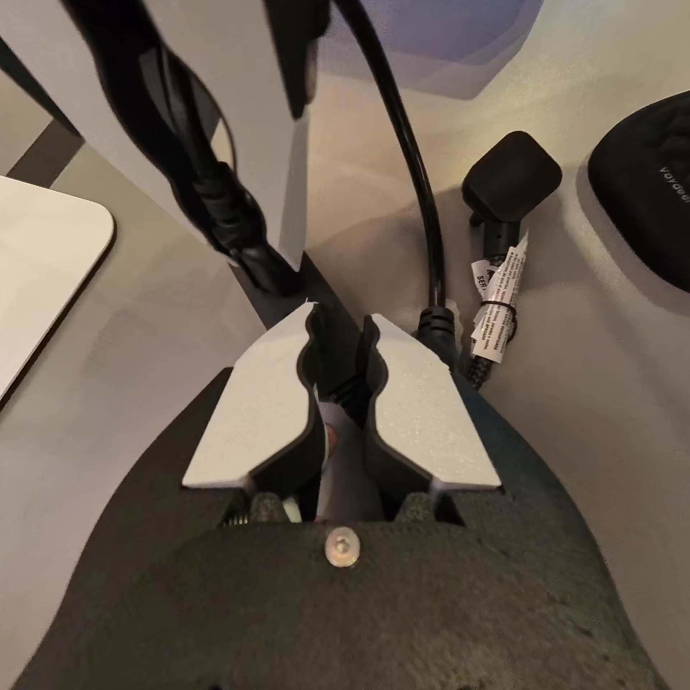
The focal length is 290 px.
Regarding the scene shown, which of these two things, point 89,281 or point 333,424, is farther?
point 89,281

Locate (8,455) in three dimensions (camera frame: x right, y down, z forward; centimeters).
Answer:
(-18.6, 6.1, 16.0)

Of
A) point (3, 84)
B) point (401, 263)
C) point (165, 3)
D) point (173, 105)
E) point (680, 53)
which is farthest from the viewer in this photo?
point (3, 84)

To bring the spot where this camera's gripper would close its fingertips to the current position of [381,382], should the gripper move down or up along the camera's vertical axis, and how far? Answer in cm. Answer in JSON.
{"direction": "down", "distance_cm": 2.3}

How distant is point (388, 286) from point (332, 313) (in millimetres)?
46

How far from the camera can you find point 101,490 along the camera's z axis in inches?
5.89

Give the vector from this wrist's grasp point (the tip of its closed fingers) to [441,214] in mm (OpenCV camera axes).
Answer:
(60, -70, 37)

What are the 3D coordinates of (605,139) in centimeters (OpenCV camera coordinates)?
(15.4, -12.2, 17.1)

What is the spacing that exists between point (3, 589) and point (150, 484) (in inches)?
6.72

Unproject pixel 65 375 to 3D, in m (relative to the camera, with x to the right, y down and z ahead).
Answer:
(-0.166, 0.018, 0.172)

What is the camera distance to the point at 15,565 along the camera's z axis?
142 millimetres

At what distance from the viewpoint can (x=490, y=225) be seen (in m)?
0.139

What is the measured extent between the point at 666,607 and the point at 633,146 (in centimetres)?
21.9

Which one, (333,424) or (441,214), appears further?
(441,214)

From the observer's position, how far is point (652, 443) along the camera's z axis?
13.1cm

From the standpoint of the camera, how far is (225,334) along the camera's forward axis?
17.0 centimetres

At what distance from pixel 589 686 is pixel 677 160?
0.230 metres

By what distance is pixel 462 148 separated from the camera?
193 mm

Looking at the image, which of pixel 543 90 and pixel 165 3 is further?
pixel 543 90

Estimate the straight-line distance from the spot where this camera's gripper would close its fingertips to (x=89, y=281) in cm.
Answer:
17.8

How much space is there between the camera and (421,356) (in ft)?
0.327

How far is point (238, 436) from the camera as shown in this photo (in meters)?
0.072

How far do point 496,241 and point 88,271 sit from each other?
24.5cm

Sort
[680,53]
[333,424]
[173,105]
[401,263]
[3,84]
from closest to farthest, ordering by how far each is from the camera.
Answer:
[173,105], [333,424], [401,263], [680,53], [3,84]

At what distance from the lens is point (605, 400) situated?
139 mm

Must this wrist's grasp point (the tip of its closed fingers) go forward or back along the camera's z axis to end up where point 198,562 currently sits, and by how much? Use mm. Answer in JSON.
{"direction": "back", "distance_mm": 96}

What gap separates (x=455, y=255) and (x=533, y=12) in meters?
0.227
